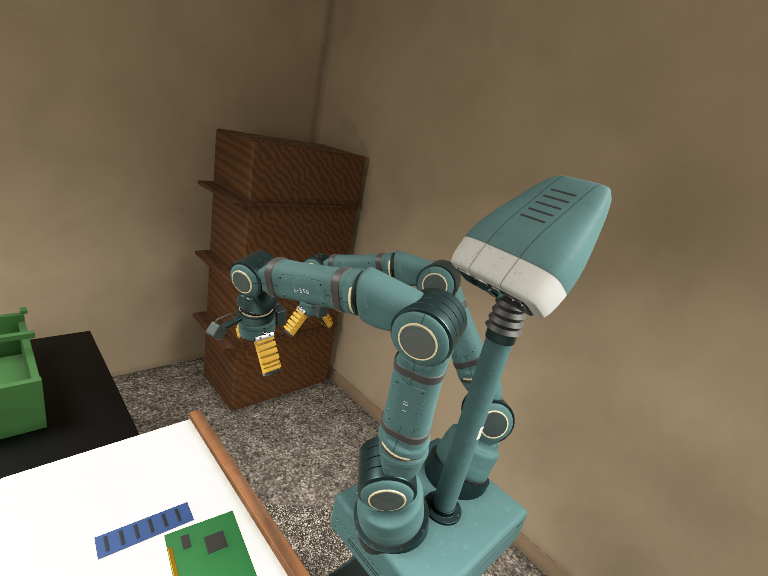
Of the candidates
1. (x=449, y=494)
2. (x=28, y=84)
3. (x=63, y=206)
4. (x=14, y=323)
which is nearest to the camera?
(x=449, y=494)

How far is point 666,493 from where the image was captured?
152.8 centimetres

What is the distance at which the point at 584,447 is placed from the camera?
1728mm

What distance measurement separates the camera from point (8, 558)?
0.883m

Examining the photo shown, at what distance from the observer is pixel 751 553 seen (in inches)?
53.86

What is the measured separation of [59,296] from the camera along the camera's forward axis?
2198mm

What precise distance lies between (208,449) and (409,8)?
7.222ft

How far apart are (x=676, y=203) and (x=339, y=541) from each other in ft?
6.240

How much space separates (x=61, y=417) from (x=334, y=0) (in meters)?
2.572

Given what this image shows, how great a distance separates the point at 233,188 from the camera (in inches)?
83.55

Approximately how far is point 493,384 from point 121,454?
3.470 ft

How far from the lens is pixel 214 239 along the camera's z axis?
7.758ft

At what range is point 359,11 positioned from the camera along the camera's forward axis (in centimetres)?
238.6

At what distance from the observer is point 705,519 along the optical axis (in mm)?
1450

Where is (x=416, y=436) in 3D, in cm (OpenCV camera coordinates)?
(5.5, 25.0, 70.2)

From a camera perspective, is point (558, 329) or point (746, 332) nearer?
point (746, 332)

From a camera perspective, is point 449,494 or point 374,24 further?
point 374,24

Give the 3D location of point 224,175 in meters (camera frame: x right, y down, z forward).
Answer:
(-0.834, -0.588, 2.180)

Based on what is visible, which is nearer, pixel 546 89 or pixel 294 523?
pixel 546 89

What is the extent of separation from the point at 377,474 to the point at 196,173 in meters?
2.212

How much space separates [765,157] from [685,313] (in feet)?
1.707

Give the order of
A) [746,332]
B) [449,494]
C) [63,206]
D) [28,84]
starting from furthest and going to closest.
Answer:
[63,206]
[28,84]
[746,332]
[449,494]

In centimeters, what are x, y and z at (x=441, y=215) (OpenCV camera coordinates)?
(29.3, -37.0, 212.6)
